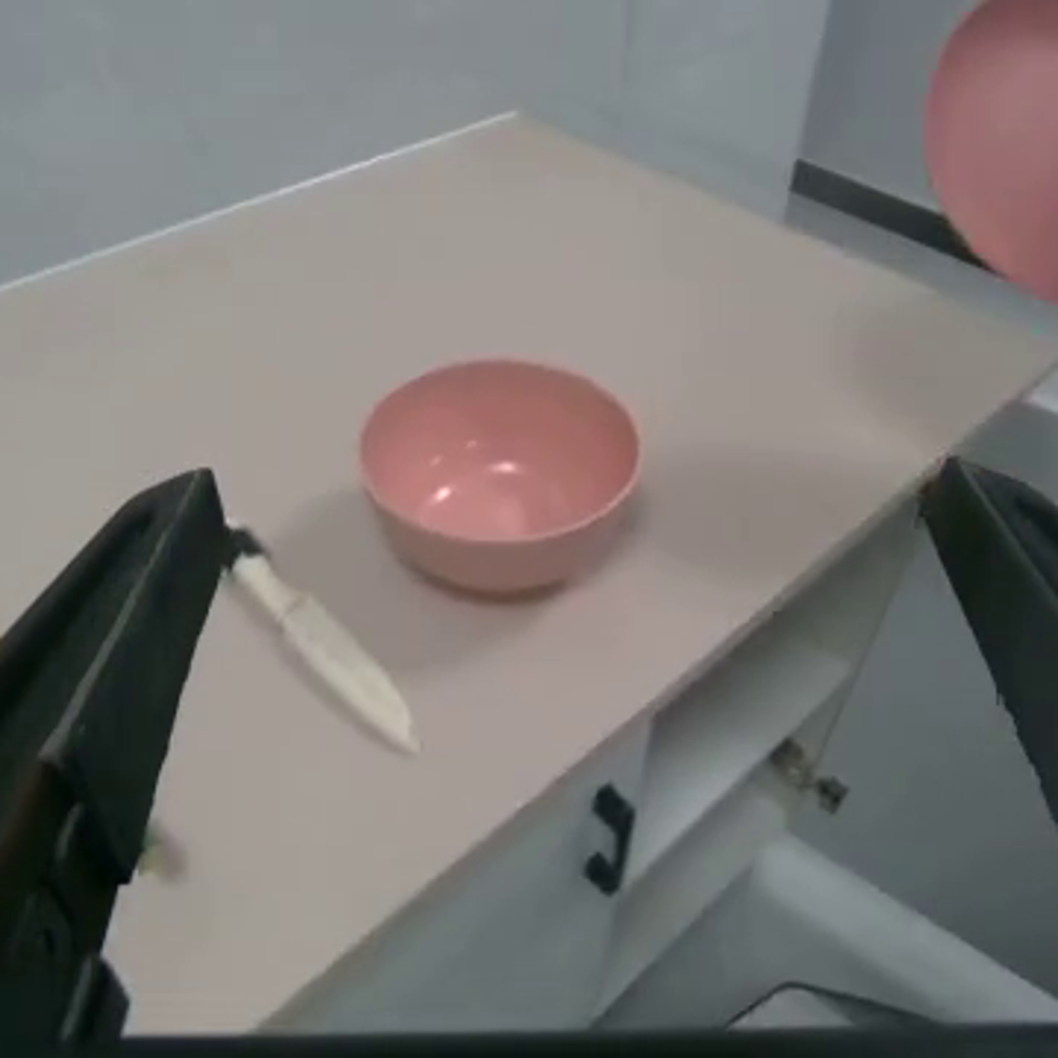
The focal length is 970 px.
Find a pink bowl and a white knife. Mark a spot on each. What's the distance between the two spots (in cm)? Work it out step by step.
Pink bowl: pixel (498, 451), depth ≈ 56.1 cm
White knife: pixel (327, 648), depth ≈ 47.6 cm
Offset across the image ≈ 13.4 cm
Depth offset = 56.1 - 47.6 = 8.5 cm
Total distance = sqrt(offset across the image^2 + depth offset^2) = sqrt(13.4^2 + 8.5^2) = 15.9 cm
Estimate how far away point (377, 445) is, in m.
0.505
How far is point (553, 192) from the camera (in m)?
0.886
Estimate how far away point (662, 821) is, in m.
0.824
